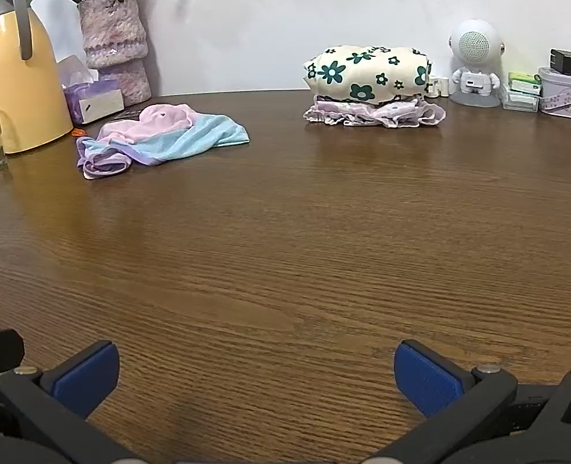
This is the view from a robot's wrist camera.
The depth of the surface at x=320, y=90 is 523 mm.
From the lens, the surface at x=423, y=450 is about 61 mm away.
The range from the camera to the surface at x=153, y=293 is 269 mm.
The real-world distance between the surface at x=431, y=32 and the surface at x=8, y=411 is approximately 722 mm.
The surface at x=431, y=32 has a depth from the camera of 622 mm.
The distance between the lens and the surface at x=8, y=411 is 65 mm.
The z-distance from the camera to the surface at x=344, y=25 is 670 mm.
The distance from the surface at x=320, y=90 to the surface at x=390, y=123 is 95 mm.
